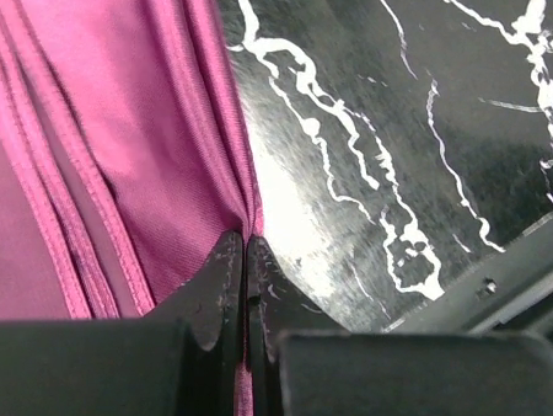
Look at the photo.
| the spot at pixel (304, 41) depth (from camera) | 0.195 m |
| the spot at pixel (407, 170) depth | 0.217 m |
| line length the spot at pixel (9, 240) to the spot at pixel (92, 233) | 0.033 m |
| the spot at pixel (92, 233)-to-spot at pixel (413, 224) depth gap | 0.054 m |
| the spot at pixel (9, 240) z-depth | 0.172 m |
| depth of the spot at pixel (17, 74) | 0.167 m |
| distance between the spot at pixel (304, 41) and the spot at pixel (413, 224) | 0.096 m |
| the spot at pixel (41, 129) distance to camera | 0.170 m |
